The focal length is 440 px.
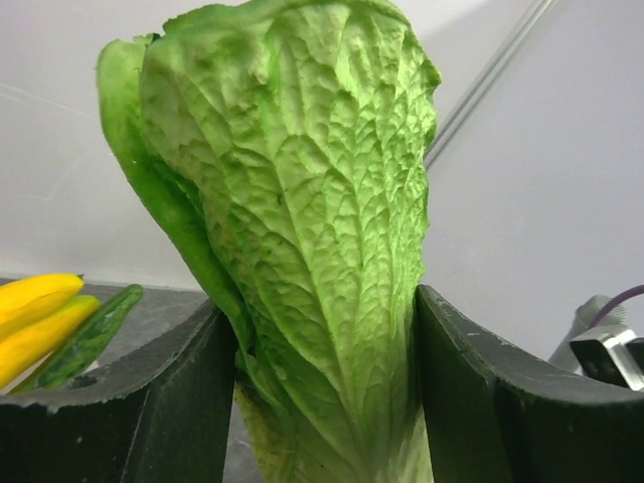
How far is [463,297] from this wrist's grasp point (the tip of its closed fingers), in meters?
0.77

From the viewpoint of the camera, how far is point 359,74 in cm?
9.5

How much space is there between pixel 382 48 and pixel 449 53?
809 millimetres

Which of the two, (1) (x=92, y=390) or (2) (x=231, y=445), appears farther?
(2) (x=231, y=445)

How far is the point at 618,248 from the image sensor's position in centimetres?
70.1

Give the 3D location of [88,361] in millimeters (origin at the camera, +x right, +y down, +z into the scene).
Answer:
(-177, 91, 332)

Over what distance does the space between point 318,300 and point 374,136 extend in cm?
4.0

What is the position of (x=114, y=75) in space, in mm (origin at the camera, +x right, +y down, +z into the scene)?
(-48, -38, 102)

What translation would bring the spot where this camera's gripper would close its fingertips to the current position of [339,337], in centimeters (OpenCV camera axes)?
(0.2, 0.3, -4.8)

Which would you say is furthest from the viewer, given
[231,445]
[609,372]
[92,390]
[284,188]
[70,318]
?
[231,445]

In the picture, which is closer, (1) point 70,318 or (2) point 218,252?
(2) point 218,252

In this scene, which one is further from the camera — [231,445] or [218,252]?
[231,445]

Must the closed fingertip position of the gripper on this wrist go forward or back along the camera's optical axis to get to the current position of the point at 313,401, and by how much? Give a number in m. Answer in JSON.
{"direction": "back", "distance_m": 0.042}

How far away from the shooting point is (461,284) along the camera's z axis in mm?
863

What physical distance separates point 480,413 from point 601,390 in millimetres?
21

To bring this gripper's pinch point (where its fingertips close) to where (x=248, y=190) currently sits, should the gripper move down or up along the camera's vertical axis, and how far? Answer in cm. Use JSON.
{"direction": "up", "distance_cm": 3.0}

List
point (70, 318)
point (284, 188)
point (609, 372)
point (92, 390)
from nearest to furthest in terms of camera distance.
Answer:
point (92, 390)
point (284, 188)
point (609, 372)
point (70, 318)

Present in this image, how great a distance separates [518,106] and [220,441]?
90.5 centimetres

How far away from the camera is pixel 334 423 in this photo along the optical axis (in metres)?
0.11

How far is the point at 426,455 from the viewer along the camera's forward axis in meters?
0.12

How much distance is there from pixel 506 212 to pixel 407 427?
2.611ft

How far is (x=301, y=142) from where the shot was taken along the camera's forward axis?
9.3 centimetres

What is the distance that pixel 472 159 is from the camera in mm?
893

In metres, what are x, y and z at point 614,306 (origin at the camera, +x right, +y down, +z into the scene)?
(0.328, 0.073, 0.473)

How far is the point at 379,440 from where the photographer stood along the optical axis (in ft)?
0.36

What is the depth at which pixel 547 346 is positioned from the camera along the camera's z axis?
2.446 feet
